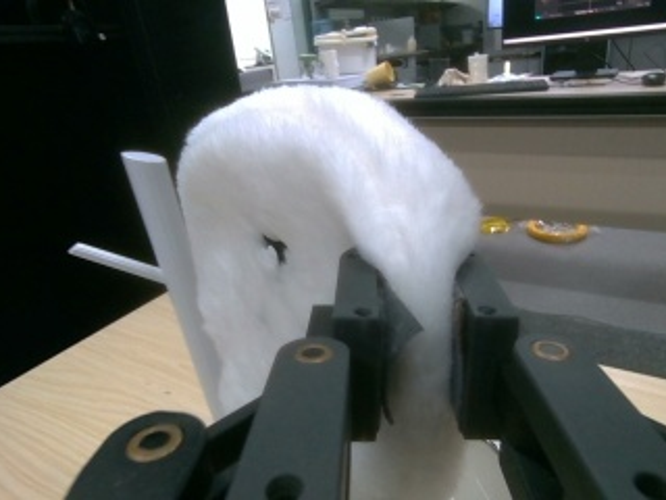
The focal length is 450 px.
point <142, 59> depth (cm) = 127
further back: point <28, 78> or point <163, 361> = point <28, 78>
point <596, 69> depth estimate (cm) = 151
nearer of point <583, 269> and point <159, 242> = point <159, 242>
distance camera to point <610, 211> (cm) = 127
